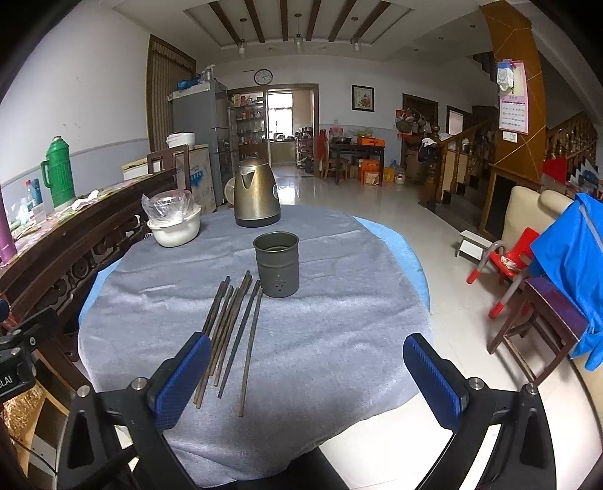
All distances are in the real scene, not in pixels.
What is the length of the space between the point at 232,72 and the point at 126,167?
3.41 meters

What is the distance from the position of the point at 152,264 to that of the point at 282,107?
4673 mm

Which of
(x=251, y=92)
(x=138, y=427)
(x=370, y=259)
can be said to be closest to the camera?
(x=138, y=427)

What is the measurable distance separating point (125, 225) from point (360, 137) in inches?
157.98

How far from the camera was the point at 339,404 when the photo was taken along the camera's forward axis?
24.8cm

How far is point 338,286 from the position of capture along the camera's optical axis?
45.0 centimetres

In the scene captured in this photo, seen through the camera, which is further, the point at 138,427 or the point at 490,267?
the point at 490,267

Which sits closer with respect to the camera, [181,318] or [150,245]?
[181,318]

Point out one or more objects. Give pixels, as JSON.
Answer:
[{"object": "red plastic chair", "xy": [506, 264]}]

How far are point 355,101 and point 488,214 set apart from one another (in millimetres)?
3512

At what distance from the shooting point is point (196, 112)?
2.23m

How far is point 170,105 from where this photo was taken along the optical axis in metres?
2.13

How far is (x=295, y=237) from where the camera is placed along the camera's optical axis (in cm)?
41.0

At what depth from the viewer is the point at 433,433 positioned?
23.11 inches

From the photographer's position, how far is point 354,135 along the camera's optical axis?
157.89 inches

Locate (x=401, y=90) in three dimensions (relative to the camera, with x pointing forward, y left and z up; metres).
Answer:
(3.485, -2.011, 3.642)

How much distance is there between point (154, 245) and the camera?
0.63 meters

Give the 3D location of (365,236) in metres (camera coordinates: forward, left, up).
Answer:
(0.623, -0.168, 0.081)
